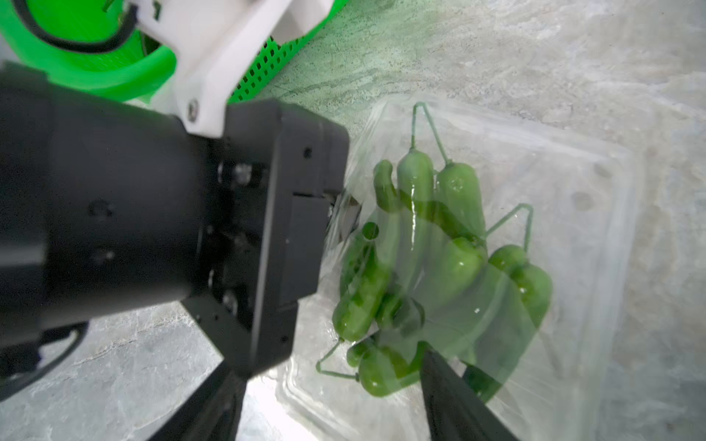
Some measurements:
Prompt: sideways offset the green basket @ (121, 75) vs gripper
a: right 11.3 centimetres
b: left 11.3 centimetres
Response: b

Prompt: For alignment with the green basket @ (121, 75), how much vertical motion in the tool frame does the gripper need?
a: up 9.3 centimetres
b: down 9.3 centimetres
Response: a

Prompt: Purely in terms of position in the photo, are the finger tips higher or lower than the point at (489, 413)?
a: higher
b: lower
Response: a

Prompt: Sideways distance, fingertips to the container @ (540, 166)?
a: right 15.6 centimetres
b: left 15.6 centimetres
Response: a

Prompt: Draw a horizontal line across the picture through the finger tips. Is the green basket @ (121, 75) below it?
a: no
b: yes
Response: a

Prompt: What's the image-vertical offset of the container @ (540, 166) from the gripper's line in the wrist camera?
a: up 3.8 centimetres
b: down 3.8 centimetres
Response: a

